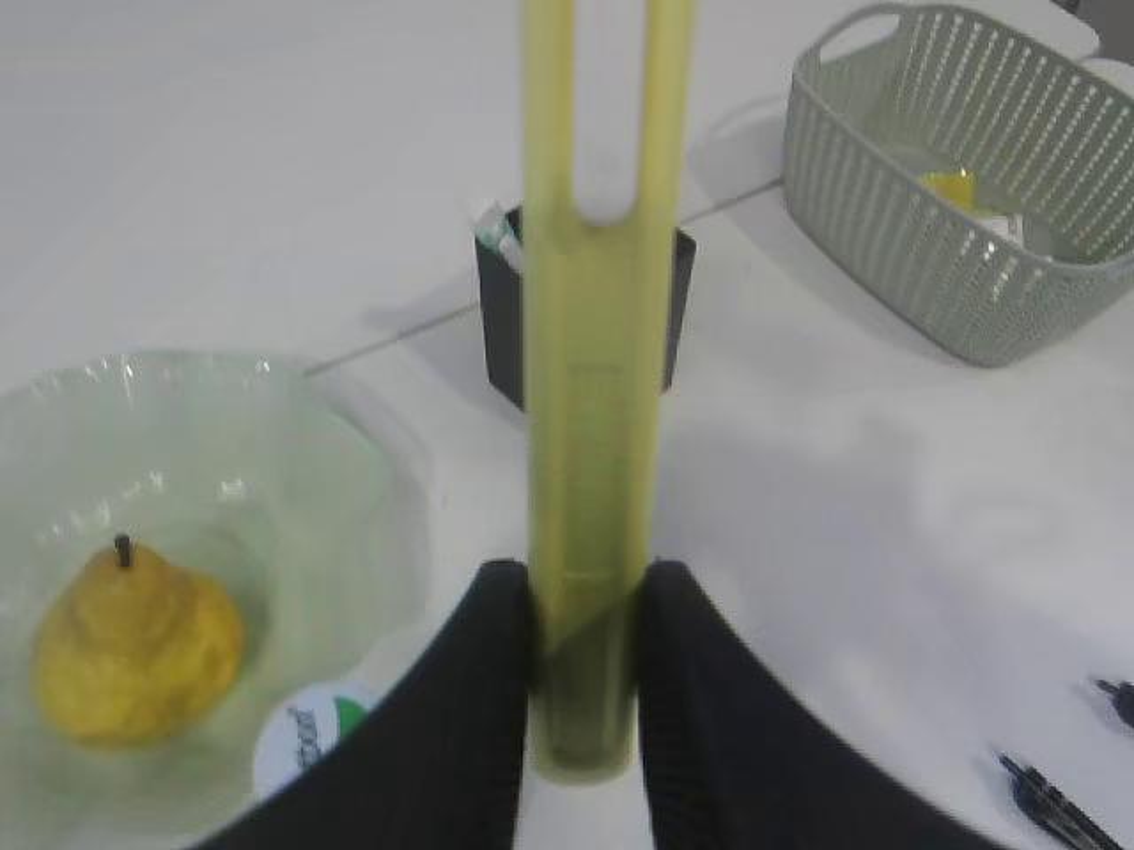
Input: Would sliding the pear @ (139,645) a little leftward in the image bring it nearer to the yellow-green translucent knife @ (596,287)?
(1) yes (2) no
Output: 2
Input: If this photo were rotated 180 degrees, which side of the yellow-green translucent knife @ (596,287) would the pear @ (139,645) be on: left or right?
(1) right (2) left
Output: 1
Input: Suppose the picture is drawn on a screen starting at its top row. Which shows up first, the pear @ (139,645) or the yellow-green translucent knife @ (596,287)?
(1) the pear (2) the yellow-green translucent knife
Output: 2
